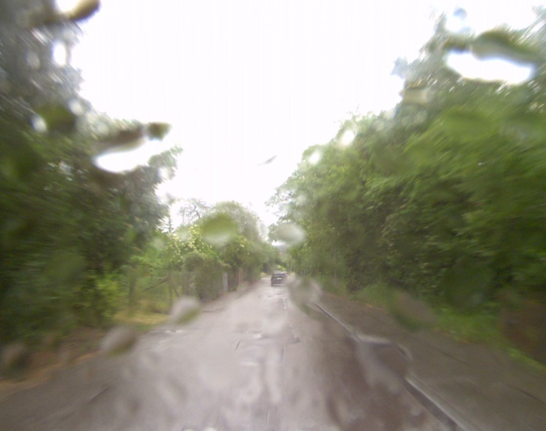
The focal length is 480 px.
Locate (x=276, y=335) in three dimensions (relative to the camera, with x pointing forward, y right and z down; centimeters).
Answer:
(1064, 7, 273)

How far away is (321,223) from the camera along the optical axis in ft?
82.2

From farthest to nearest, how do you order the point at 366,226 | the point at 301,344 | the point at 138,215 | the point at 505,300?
the point at 366,226 > the point at 138,215 > the point at 301,344 > the point at 505,300

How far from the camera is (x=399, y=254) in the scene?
12.6m

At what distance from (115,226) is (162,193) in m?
2.04

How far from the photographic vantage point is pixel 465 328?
27.5 ft

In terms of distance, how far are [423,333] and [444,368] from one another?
3.31 m

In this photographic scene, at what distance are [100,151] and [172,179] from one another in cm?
223

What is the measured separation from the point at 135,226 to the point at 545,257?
9307mm

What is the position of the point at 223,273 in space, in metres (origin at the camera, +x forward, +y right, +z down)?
(29.67, -3.17, 3.63)

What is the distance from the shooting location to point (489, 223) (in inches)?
271

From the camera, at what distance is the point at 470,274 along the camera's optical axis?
30.9ft

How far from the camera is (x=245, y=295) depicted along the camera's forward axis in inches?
1152

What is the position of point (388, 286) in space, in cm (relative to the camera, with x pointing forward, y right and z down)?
(1543, 376, 231)

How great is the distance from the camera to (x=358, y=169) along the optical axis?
49.7ft

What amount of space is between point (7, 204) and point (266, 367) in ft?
14.0

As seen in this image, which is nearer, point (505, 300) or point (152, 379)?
point (152, 379)

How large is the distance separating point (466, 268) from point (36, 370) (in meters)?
8.11

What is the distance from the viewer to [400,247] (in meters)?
13.5

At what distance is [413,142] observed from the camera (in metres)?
6.22

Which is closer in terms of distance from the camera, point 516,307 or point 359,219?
point 516,307

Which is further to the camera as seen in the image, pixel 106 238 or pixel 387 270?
pixel 387 270

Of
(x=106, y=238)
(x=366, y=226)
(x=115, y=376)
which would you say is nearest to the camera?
(x=115, y=376)
